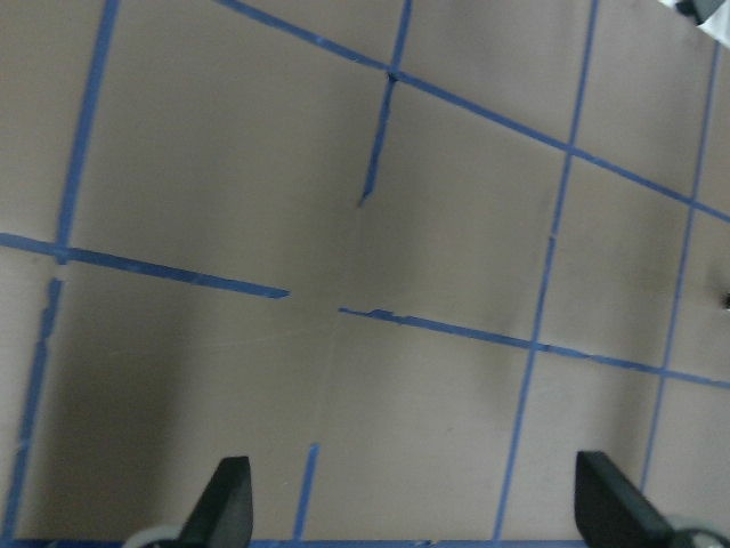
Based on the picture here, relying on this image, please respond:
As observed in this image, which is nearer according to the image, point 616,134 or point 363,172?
point 363,172

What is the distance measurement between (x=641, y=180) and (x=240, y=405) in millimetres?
568

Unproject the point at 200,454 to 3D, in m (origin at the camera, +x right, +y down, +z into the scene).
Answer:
(-0.149, 0.159, 0.471)

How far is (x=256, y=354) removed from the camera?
0.48 metres

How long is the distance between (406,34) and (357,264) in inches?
9.23

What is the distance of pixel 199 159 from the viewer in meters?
0.45

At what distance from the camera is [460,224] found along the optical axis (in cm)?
57.1

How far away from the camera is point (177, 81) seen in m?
0.44

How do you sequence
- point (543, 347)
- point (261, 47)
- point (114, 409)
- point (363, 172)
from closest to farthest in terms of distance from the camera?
point (114, 409) → point (261, 47) → point (363, 172) → point (543, 347)

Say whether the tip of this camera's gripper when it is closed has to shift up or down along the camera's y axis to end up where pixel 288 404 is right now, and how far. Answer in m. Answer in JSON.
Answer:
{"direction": "down", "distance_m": 0.065}

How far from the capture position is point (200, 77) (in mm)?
448

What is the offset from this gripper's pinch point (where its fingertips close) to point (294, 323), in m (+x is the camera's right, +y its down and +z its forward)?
(-0.082, -0.013, 0.339)

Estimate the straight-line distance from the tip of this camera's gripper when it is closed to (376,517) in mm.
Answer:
438

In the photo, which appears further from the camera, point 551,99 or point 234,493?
point 551,99

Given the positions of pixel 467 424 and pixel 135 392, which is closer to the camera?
pixel 135 392

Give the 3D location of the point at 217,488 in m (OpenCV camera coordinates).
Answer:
(-0.036, 0.051, 0.128)

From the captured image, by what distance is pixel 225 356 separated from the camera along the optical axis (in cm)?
47.4

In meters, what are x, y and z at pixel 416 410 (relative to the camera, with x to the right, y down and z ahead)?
(0.052, 0.143, 0.564)

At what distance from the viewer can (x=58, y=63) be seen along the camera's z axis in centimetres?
40.4

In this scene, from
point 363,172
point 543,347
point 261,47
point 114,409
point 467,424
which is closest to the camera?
point 114,409

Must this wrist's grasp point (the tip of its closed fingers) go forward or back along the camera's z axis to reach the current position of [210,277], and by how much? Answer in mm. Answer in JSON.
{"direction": "forward", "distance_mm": 303}

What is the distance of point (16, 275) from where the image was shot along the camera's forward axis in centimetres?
40.2

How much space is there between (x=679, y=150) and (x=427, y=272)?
424mm

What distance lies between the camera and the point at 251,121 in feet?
1.54

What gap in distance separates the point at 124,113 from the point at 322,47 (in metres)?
0.19

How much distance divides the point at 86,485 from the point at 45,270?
0.18 metres

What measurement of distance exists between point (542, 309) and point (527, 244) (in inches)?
3.20
